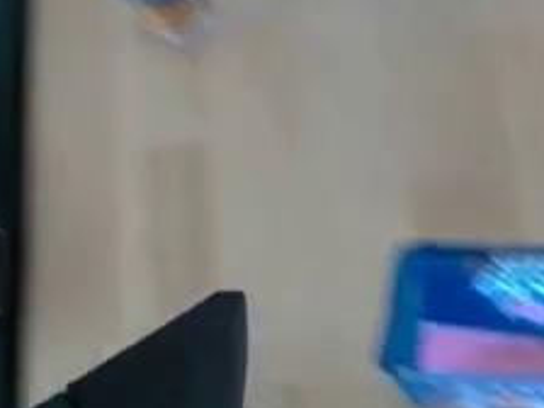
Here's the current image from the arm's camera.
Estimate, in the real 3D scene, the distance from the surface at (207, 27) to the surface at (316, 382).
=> 193 mm
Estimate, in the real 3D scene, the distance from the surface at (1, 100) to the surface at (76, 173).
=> 64 mm
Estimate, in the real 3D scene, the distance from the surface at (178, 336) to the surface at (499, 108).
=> 300 mm
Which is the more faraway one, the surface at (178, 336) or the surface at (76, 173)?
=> the surface at (76, 173)
